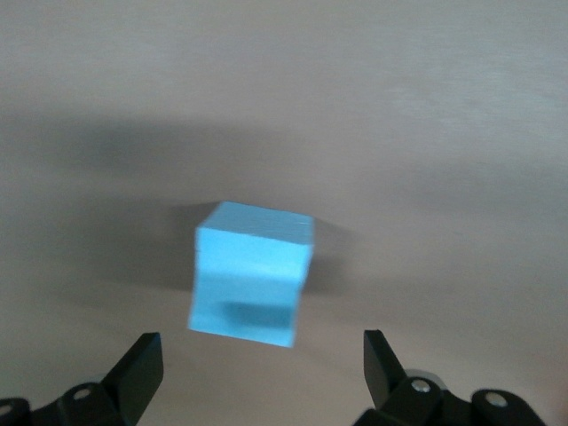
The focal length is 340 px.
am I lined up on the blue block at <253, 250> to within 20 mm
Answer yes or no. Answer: No
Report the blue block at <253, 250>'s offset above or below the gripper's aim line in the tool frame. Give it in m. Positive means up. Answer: 0.040
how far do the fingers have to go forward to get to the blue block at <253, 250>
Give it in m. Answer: 0.013
